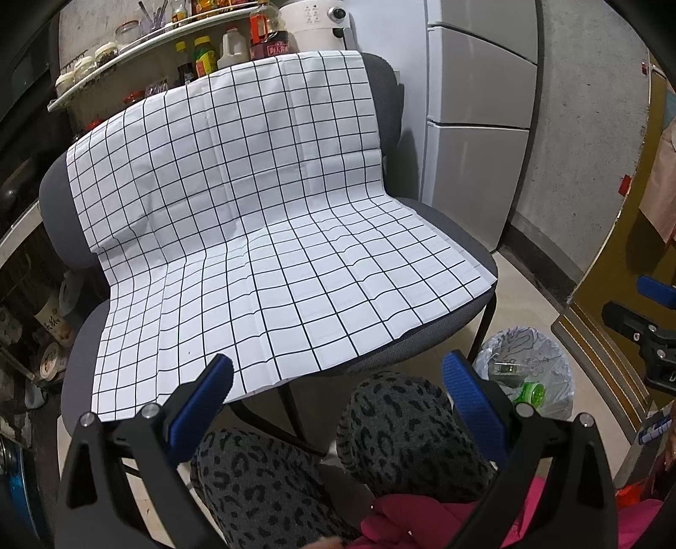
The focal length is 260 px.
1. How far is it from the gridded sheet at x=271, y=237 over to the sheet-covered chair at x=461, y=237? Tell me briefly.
approx 36.5 cm
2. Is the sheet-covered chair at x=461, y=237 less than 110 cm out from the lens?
Yes.
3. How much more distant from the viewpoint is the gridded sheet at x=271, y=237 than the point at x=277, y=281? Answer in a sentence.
That's about 10.3 cm.
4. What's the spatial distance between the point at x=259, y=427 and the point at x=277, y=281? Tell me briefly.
roughly 24.0 cm
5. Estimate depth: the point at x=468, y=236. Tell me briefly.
Close to 44.3 cm.
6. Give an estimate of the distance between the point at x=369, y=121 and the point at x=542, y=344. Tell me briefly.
Somewhere around 66.9 cm.
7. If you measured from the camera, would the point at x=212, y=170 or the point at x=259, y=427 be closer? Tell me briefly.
The point at x=259, y=427, by the look of it.
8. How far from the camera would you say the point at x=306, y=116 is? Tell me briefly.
Depth: 44.9 cm.
